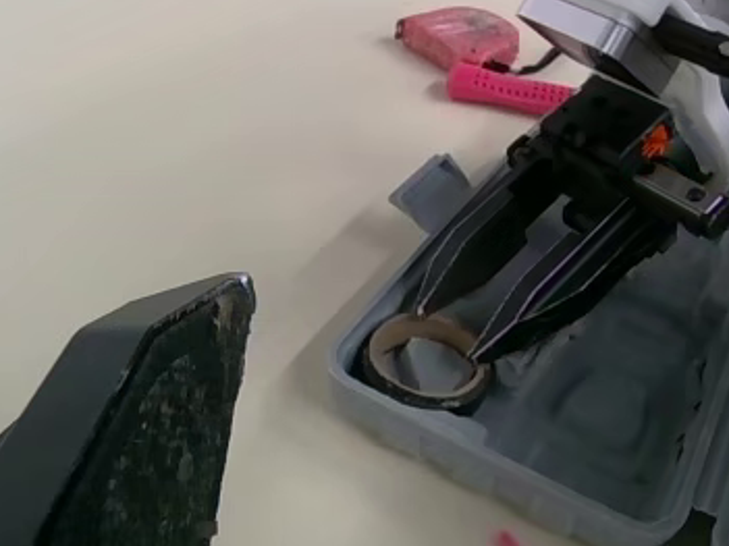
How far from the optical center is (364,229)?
13.01 inches

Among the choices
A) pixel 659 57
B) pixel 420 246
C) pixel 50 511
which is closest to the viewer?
pixel 50 511

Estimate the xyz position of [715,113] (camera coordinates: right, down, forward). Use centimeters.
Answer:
(11.0, -5.0, 24.3)

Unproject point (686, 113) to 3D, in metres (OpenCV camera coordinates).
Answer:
(0.101, -0.050, 0.244)

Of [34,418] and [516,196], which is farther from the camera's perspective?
[516,196]

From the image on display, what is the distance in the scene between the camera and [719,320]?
285mm

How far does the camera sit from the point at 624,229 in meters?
0.263

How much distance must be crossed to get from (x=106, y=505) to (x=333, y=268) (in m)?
0.246

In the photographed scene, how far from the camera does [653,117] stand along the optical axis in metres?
0.256

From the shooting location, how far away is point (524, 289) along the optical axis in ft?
0.870

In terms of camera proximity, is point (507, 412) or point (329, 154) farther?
point (329, 154)

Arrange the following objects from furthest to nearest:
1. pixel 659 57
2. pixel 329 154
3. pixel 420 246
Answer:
pixel 329 154
pixel 420 246
pixel 659 57

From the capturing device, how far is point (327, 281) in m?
0.307

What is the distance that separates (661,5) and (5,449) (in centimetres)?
20.2

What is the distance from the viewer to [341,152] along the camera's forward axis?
0.377 metres

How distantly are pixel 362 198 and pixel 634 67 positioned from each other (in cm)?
14.6

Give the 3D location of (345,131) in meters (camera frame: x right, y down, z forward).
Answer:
(-0.008, -0.068, 0.391)

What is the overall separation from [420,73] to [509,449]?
254mm

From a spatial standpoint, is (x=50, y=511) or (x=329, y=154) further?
(x=329, y=154)

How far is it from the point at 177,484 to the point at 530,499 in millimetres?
168

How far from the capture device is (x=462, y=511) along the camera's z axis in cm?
24.0

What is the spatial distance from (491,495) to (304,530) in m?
0.054

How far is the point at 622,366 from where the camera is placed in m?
0.270
